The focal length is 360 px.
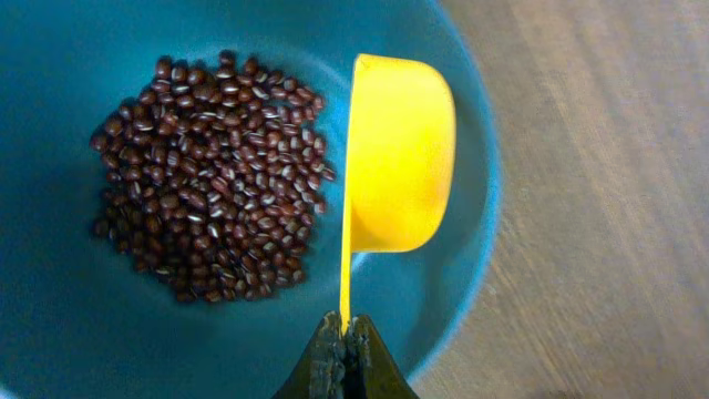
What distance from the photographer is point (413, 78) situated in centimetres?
10.7

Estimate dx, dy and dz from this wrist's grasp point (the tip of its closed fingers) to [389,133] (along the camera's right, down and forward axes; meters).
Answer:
(0.011, -0.054, 0.009)

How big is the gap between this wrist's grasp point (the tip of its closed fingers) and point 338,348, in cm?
1.9

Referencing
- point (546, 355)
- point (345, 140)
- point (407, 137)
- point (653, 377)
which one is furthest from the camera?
point (653, 377)

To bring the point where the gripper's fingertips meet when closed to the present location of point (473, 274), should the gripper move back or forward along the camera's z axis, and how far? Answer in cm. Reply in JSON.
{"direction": "forward", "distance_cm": 3.0}

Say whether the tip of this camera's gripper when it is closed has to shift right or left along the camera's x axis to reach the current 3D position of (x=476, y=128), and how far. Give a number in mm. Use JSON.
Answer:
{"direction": "right", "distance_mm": 43}

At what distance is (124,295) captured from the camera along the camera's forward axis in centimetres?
14.7

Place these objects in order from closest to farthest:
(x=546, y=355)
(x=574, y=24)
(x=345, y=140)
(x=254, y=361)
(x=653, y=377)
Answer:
(x=254, y=361)
(x=345, y=140)
(x=574, y=24)
(x=546, y=355)
(x=653, y=377)

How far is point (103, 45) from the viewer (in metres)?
0.13

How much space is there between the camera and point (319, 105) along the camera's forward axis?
16.9 cm

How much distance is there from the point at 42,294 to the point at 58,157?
0.161 feet

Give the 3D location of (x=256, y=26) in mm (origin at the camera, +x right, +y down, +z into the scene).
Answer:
(-39, -70, 146)

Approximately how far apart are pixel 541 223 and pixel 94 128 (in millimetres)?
266

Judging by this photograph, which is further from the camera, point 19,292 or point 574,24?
point 574,24

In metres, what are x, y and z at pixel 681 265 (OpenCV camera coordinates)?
(0.265, 0.053, 0.285)

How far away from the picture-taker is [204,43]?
0.15m

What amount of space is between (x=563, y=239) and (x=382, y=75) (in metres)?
0.22

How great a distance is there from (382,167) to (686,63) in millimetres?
302

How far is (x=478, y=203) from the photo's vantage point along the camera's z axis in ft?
0.41

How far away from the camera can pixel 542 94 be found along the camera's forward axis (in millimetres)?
242

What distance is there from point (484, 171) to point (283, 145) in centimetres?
8.9

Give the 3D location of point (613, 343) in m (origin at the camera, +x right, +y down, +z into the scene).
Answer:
(0.205, 0.113, 0.279)

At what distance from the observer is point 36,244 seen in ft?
0.40

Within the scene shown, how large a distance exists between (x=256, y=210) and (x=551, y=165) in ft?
0.67

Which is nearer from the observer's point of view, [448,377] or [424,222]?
[424,222]

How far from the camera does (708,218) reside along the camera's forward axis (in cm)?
28.5

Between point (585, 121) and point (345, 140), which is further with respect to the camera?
point (585, 121)
